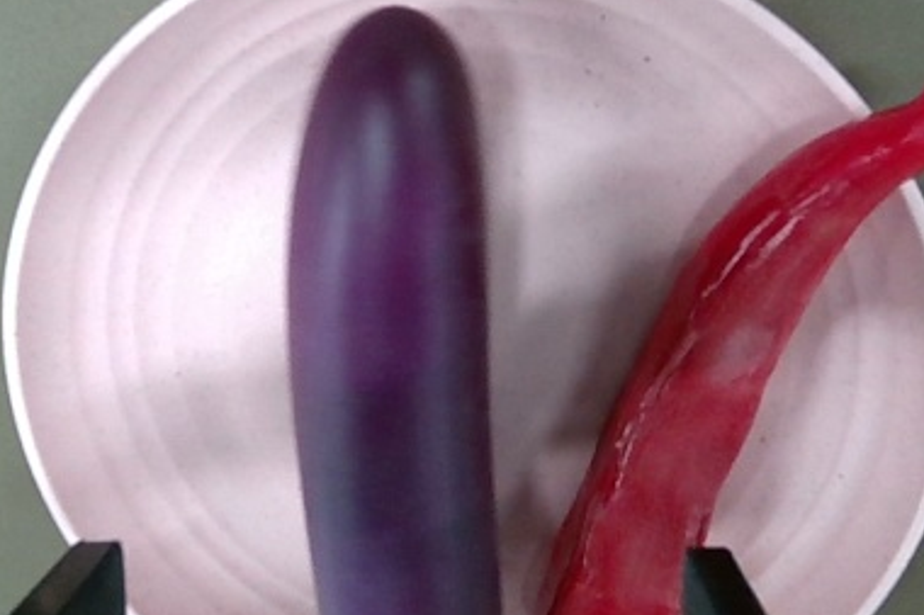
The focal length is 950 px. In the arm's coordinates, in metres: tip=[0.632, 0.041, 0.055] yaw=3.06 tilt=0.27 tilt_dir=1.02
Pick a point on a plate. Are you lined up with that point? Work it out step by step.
Plate: at (640, 88)
Going straight down, the gripper lands at: (421, 515)
Offset right in the image ≈ 0.040 m
Offset up in the image ≈ 0.074 m
Image right, in the arm's axes = (cos(yaw), sin(yaw)) = (cos(3.06), sin(3.06)) = (-0.997, 0.082)
Image up, in the arm's axes = (-sin(yaw), cos(yaw)) = (-0.082, -0.997)
Move = offset right × image right + offset up × image up = 0.040 × (-0.997, 0.082) + 0.074 × (-0.082, -0.997) = (-0.046, -0.070) m
Goal = tip + move = (0.632, 0.041) + (-0.046, -0.070) = (0.586, -0.029) m
Distance to move = √((-0.046)² + (-0.070)²) = 0.084 m
Lined up (within 0.02 m)? 0.084 ≥ 0.02, so no
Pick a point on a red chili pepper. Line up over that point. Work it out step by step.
Red chili pepper: at (609, 611)
Going straight down, the gripper lands at: (421, 515)
Offset right in the image ≈ 0.036 m
Offset up in the image ≈ -0.036 m
Image right, in the arm's axes = (cos(yaw), sin(yaw)) = (cos(3.06), sin(3.06)) = (-0.997, 0.082)
Image up, in the arm's axes = (-sin(yaw), cos(yaw)) = (-0.082, -0.997)
Move = offset right × image right + offset up × image up = 0.036 × (-0.997, 0.082) + (-0.036) × (-0.082, -0.997) = (-0.033, 0.039) m
Goal = tip + move = (0.632, 0.041) + (-0.033, 0.039) = (0.599, 0.080) m
Distance to move = √((-0.033)² + 0.039²) = 0.051 m
Lined up already (within 0.02 m)? 0.051 ≥ 0.02, so no
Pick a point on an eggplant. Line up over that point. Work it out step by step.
Eggplant: at (387, 254)
Going straight down, the gripper lands at: (421, 515)
Offset right in the image ≈ -0.005 m
Offset up in the image ≈ 0.051 m
Image right, in the arm's axes = (cos(yaw), sin(yaw)) = (cos(3.06), sin(3.06)) = (-0.997, 0.082)
Image up, in the arm's axes = (-sin(yaw), cos(yaw)) = (-0.082, -0.997)
Move = offset right × image right + offset up × image up = -0.005 × (-0.997, 0.082) + 0.051 × (-0.082, -0.997) = (0.001, -0.051) m
Goal = tip + move = (0.632, 0.041) + (0.001, -0.051) = (0.633, -0.010) m
Distance to move = √(0.001² + (-0.051)²) = 0.051 m
Lined up already (within 0.02 m)? 0.051 ≥ 0.02, so no
